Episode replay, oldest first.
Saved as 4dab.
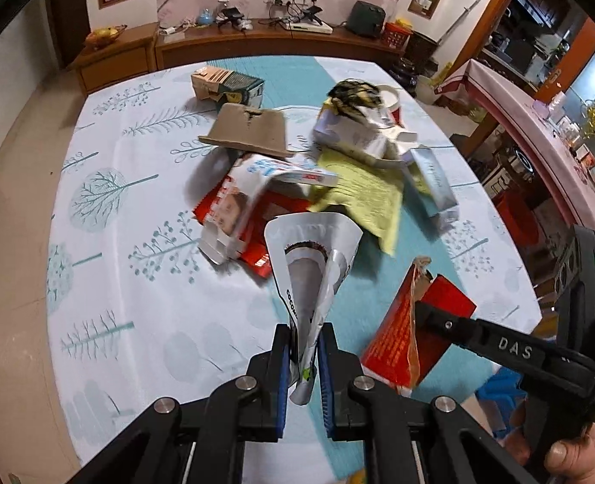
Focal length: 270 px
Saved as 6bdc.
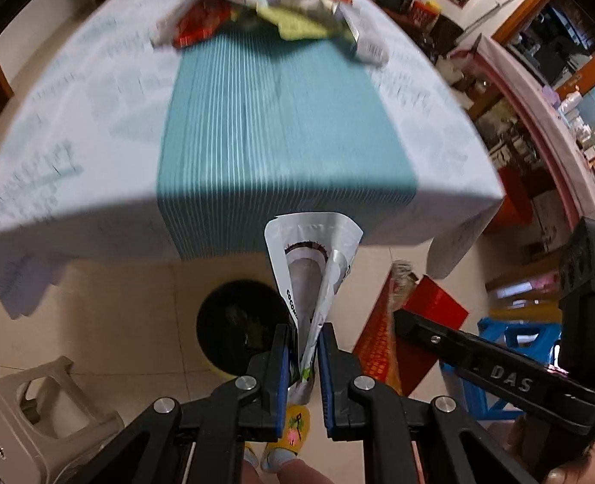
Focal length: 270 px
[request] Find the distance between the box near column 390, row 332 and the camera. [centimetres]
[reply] Estimated at 15.3 cm.
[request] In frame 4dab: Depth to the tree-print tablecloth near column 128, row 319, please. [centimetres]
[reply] Somewhere near 19.6 cm.
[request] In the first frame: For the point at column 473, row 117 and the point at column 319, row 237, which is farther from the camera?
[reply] It's the point at column 473, row 117.
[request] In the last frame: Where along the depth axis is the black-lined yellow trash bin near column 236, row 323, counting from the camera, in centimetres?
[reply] 67.8 cm, roughly.
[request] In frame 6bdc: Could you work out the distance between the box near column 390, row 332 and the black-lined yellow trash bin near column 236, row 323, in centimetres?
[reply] I get 59.4 cm.
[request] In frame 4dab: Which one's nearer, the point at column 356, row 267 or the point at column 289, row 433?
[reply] The point at column 289, row 433, it seems.
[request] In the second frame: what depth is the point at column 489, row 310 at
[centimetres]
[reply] The depth is 103.4 cm.
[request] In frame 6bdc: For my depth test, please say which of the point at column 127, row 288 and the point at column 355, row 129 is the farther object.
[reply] I'd go with the point at column 127, row 288.
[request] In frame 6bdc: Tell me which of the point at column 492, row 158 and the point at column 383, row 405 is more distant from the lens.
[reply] The point at column 492, row 158 is further away.
